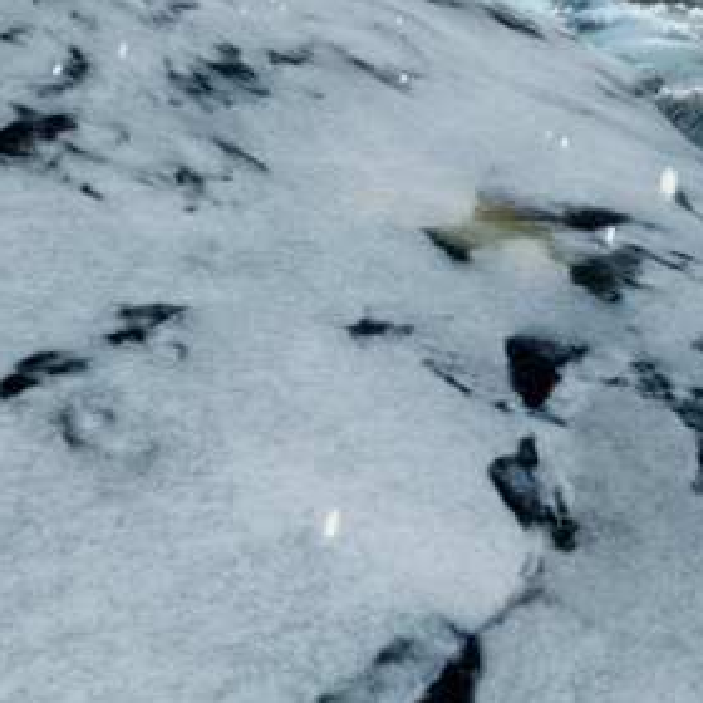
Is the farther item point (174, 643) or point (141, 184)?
point (141, 184)

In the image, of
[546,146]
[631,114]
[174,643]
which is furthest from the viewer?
[631,114]

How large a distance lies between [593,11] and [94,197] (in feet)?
46.4

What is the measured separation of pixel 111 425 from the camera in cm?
313

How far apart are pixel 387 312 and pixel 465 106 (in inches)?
186

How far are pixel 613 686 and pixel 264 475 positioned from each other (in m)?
1.56

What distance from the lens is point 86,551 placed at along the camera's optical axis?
2688 mm

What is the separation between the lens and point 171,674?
2.45 meters

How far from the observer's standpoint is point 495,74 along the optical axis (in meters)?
10.1

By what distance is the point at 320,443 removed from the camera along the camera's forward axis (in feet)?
11.3

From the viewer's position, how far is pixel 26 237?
4.02 meters

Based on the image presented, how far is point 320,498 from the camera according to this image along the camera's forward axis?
10.5 ft

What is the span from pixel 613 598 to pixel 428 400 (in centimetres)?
125

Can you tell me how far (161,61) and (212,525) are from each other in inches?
166

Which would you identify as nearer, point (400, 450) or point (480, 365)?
point (400, 450)

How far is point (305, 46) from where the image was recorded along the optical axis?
7.68 meters

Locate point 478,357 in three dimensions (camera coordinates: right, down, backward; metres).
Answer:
(0.72, 0.03, -4.37)

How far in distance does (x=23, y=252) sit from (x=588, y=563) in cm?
293

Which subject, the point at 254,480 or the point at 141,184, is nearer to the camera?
the point at 254,480

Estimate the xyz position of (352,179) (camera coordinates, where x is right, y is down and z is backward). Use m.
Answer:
(0.04, -1.29, -6.04)

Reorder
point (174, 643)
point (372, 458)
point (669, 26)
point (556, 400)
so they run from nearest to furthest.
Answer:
point (174, 643) < point (372, 458) < point (556, 400) < point (669, 26)

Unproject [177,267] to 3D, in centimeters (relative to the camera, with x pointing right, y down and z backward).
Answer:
(-86, -43, -420)

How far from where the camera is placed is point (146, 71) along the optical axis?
5.81 metres
